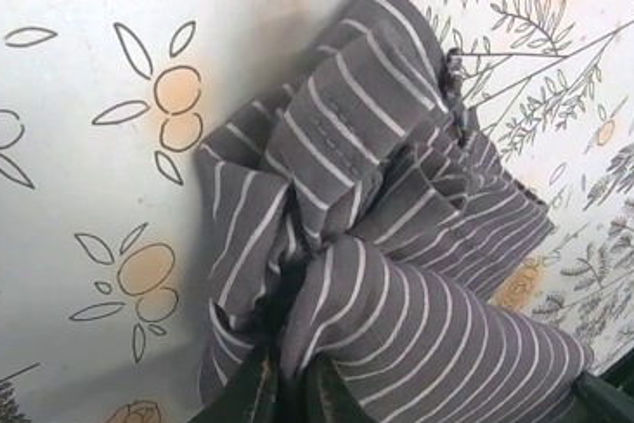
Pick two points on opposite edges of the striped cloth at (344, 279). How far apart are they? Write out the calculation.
Actual span ≈ 9.1 cm
Opposite edges: (201, 373), (508, 174)
Span in pixels = √((508 − 201)² + (373 − 174)²) = 366 px
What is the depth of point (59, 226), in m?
0.121
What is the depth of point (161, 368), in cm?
15.5
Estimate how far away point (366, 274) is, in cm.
13.3
